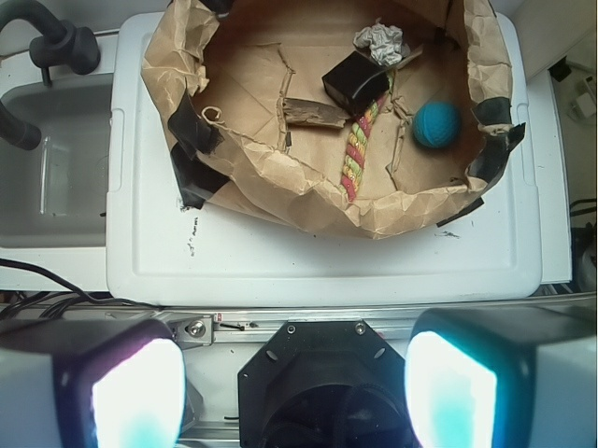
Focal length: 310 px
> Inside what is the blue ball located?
In a brown paper bag
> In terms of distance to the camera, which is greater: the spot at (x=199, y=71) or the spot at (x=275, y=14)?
Farther: the spot at (x=275, y=14)
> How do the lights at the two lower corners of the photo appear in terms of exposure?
They appear overexposed, with bright white centres and coloured glows.
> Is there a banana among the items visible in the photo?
No, there is no banana visible in the photo.
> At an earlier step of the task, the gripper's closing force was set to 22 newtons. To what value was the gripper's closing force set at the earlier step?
The gripper's closing force was set to 22 newtons.
